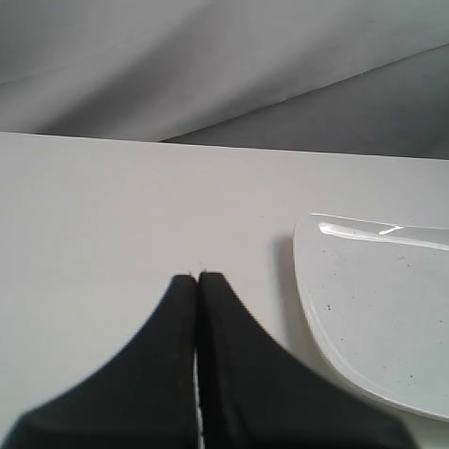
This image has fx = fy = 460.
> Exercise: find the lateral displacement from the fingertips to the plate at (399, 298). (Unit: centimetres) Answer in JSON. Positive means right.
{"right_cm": 18.0}
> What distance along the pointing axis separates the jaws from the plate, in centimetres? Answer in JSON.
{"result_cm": 25.6}
